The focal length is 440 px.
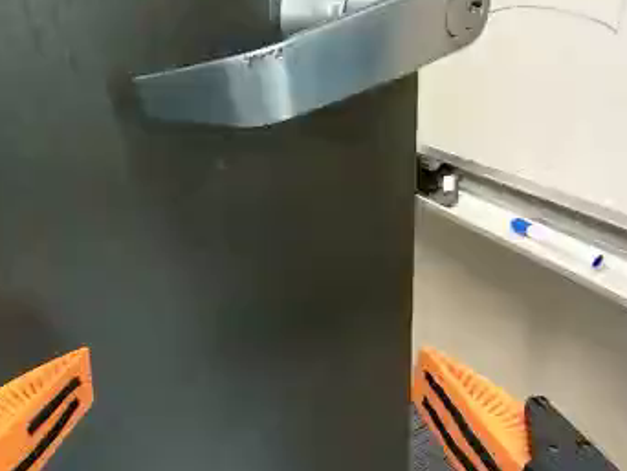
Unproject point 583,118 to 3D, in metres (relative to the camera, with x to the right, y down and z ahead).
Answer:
(0.318, -0.140, 0.592)

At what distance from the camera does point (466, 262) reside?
101.3cm

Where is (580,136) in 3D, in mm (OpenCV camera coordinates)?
(320, -120, 602)

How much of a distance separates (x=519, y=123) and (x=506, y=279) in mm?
371

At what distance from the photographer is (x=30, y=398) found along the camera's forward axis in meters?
0.129

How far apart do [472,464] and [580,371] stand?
83.0 centimetres

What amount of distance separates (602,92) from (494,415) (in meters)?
0.546

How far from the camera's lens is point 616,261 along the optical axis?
577mm

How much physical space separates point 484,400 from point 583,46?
555 mm

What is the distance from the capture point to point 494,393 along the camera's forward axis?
155mm

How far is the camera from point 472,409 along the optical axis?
147mm

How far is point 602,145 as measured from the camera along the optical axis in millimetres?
584

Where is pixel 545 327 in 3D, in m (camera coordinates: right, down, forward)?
(0.423, 0.172, 0.886)

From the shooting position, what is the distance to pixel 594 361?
81.8 cm

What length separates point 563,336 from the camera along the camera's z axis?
2.818ft

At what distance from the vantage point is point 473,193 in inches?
30.49

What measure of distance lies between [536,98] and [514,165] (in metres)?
0.102
